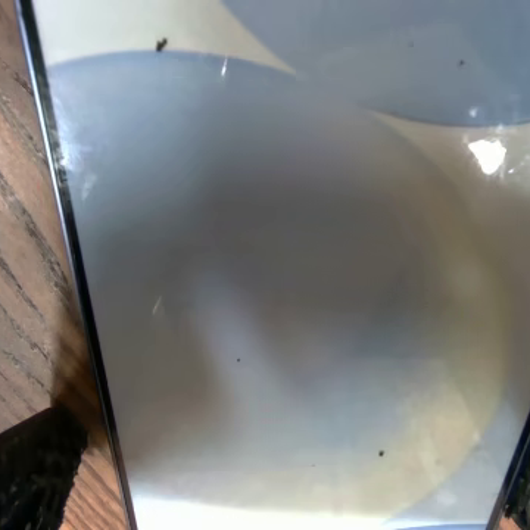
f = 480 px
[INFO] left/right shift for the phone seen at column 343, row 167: right by 0.3 in
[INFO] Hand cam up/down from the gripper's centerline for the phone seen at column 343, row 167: up
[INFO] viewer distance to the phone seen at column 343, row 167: 2.7 in
